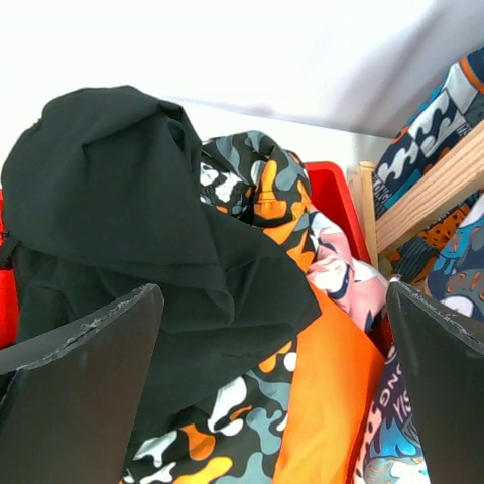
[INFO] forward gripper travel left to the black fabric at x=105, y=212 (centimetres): 9.8
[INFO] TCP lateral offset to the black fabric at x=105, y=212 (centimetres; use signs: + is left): 10.4
